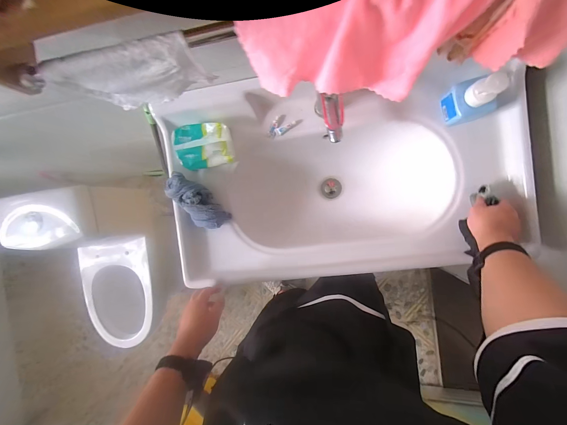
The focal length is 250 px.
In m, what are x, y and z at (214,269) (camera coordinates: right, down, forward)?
(-0.182, 0.150, 0.661)

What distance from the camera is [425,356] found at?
4.324ft

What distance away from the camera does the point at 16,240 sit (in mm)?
816

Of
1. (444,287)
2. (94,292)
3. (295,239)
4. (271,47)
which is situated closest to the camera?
(271,47)

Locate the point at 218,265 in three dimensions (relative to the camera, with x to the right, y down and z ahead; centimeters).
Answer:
(-17.3, 14.1, 66.8)

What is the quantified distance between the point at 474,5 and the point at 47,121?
144.2cm

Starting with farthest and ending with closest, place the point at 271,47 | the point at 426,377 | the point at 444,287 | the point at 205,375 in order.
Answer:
the point at 426,377
the point at 444,287
the point at 205,375
the point at 271,47

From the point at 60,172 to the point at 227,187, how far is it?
1010mm

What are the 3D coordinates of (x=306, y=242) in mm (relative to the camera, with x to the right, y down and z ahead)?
(68, 91, 760)

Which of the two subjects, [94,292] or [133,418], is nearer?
[133,418]

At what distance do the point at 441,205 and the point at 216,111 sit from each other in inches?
22.85

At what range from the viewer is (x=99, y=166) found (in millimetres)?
1265

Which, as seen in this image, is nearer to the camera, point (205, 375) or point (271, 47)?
point (271, 47)

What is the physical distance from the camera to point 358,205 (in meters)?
0.728

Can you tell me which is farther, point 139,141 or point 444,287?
point 139,141

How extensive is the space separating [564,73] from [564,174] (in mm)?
203

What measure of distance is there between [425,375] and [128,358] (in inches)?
65.72

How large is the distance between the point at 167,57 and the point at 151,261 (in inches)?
39.21

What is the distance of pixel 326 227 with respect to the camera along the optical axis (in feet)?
2.501

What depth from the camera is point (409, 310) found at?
130.0cm

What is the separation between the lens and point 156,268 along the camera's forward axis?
1.129 m

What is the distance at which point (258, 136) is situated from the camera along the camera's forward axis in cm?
64.9

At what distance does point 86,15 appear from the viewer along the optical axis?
275 millimetres
